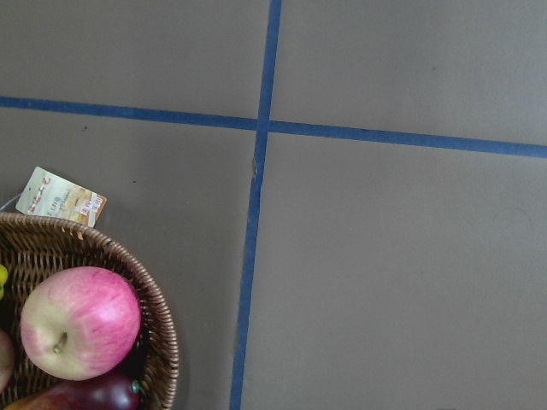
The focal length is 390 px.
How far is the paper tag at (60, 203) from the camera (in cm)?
36.0
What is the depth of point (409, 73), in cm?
33.6
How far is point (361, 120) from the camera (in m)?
0.340
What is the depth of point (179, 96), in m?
0.349
